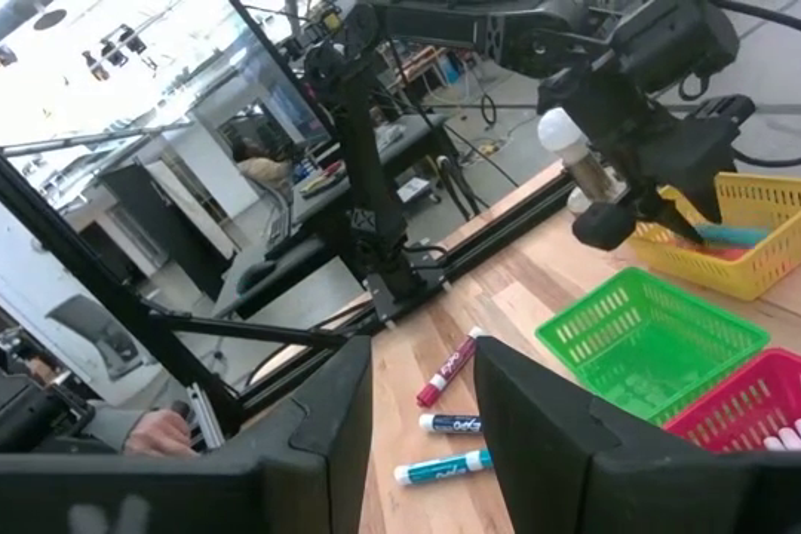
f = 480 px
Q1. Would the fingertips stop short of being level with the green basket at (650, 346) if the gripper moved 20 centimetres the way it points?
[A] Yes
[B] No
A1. A

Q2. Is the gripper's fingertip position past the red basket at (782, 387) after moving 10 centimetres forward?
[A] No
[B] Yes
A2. A

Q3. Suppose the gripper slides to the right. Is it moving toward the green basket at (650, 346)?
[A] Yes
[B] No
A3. A

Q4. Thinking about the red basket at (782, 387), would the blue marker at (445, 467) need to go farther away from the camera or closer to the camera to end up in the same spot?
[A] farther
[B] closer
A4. B

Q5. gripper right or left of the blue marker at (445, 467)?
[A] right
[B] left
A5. B

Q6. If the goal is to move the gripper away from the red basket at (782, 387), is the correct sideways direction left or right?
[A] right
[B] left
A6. B

